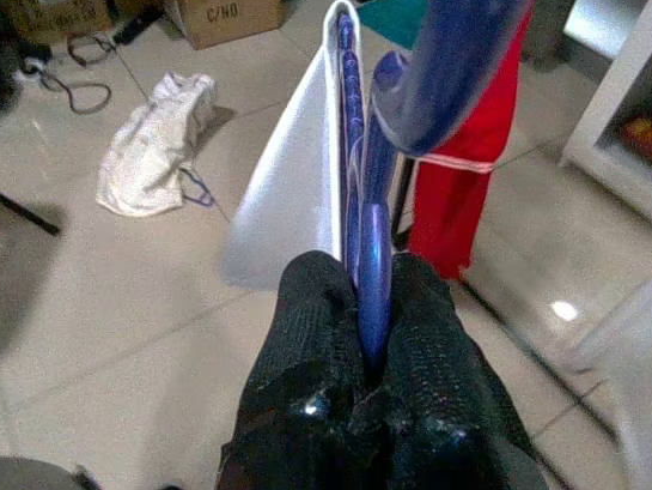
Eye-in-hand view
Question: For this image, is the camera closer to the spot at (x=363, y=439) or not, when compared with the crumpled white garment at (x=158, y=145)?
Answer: Yep

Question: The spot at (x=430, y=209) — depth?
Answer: Approximately 0.770 m

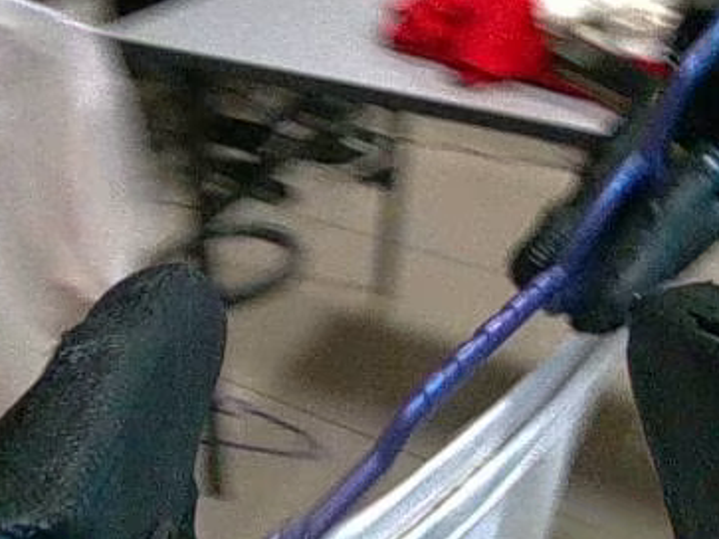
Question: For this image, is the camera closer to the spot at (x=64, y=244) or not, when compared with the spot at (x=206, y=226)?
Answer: Yep

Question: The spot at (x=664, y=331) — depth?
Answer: Approximately 0.090 m

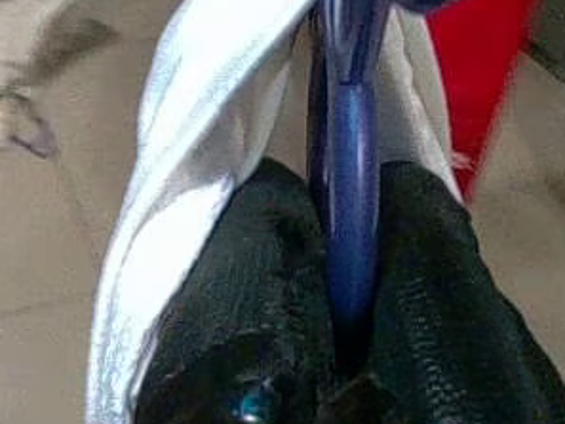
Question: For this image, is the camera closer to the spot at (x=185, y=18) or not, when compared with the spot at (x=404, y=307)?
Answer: Nope

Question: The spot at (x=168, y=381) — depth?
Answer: Approximately 0.062 m

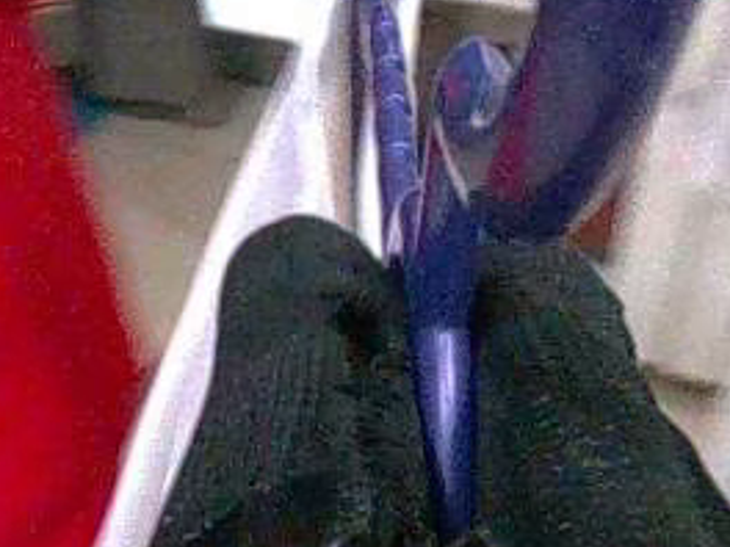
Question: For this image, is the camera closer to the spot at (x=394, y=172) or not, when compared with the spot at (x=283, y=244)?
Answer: Nope

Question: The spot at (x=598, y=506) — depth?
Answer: Approximately 0.063 m

